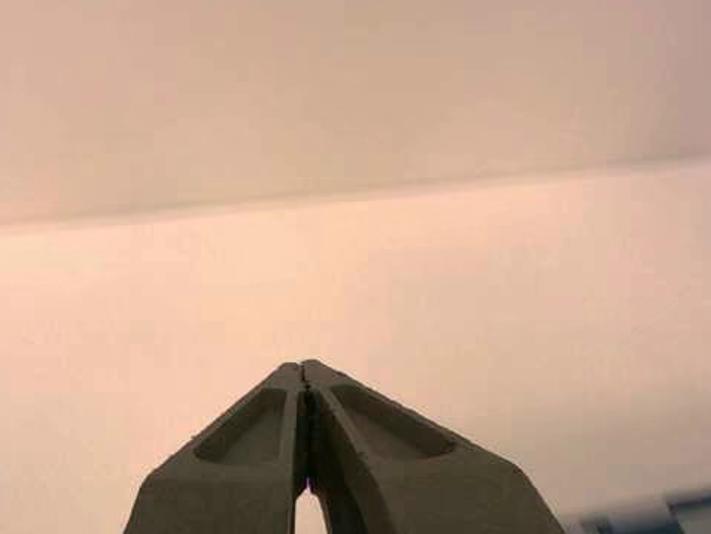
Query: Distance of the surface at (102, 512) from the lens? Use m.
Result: 0.414 m
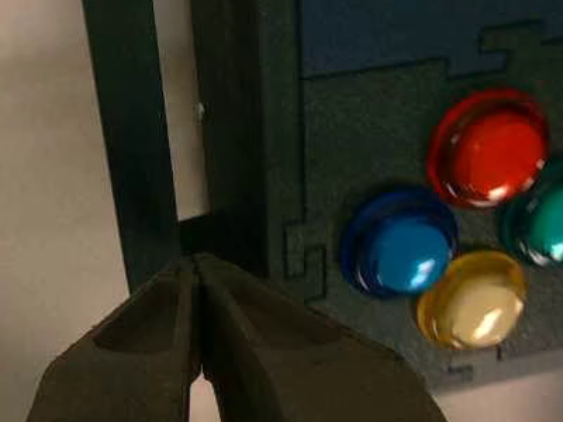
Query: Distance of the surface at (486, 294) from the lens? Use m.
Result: 0.183 m
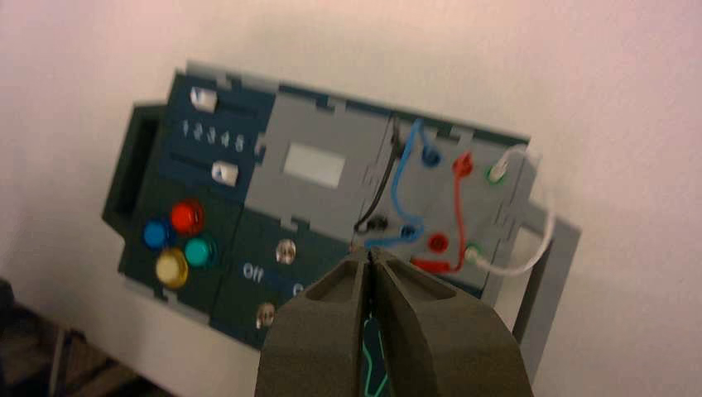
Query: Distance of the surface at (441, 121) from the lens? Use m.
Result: 0.256 m
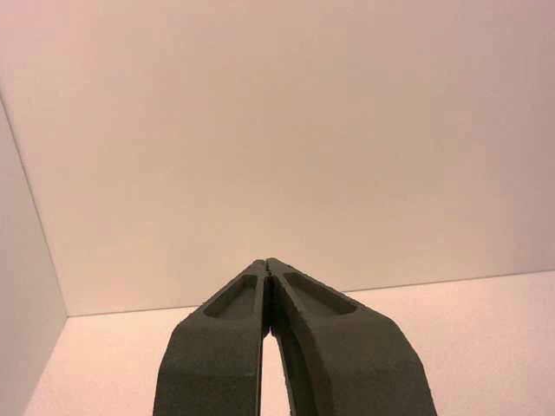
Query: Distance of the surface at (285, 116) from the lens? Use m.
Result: 0.528 m
